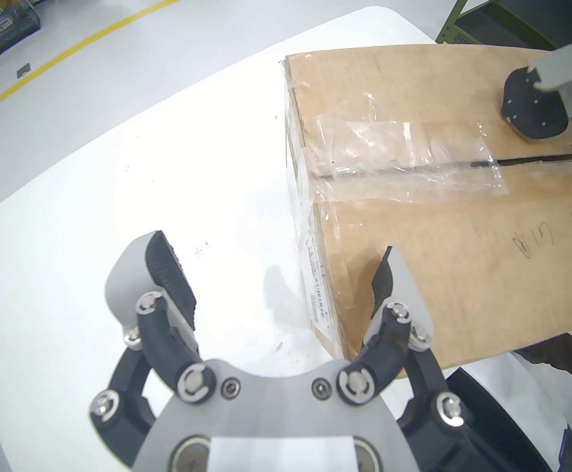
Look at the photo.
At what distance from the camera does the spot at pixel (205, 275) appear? 29.3 cm
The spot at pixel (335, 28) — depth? 40.2 cm
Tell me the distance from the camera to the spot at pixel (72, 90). 120.0 cm
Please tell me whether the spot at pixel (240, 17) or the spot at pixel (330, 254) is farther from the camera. the spot at pixel (240, 17)
